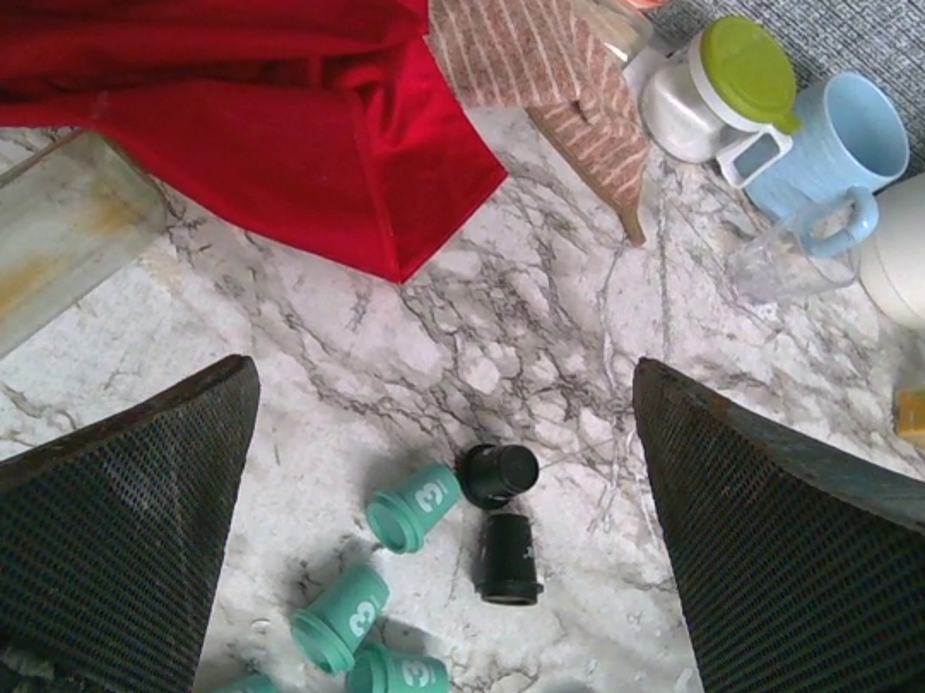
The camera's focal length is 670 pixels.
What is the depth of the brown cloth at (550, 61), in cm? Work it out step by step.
Real size ≈ 9.1 cm
Edges: (484, 105), (594, 33)
Size in the image = √((594 - 484)² + (105 - 33)²) = 131 px
Distance from the camera = focal length · real size / size in the image = 670 · 9.1 / 131 = 46.5 cm
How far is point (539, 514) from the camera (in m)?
0.39
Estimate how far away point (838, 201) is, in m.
0.49
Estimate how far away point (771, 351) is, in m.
0.51
